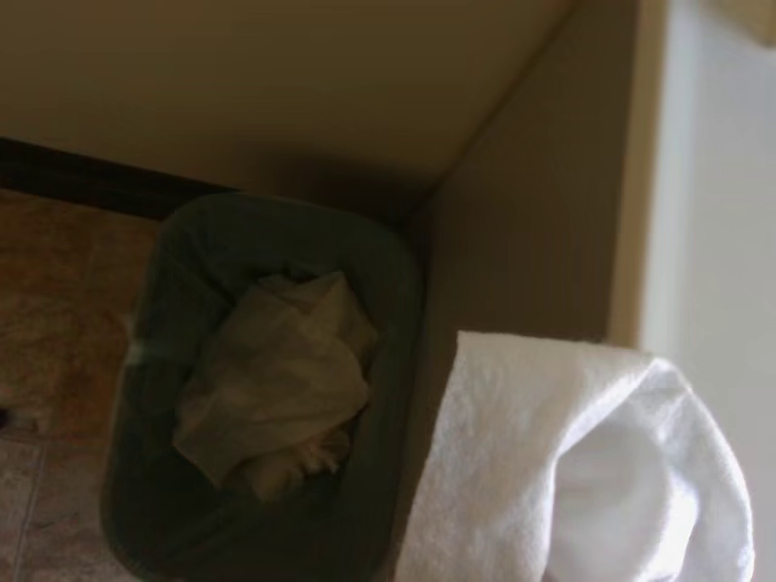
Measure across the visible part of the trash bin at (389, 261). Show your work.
True size ≈ 26.6 cm
Opposite edges: (123, 377), (406, 416)
Apparent size = √((406 - 123)² + (416 - 377)²) = 286 px
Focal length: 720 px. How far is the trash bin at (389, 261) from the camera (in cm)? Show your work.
Depth = focal length · true size / apparent size = 720 · 26.6 / 286 = 67.0 cm
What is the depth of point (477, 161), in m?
0.590
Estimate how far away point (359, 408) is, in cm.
84.9
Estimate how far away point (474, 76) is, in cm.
51.5
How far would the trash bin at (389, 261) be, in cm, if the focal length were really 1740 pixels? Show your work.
Depth = focal length · true size / apparent size = 1740 · 26.6 / 286 = 161.8 cm
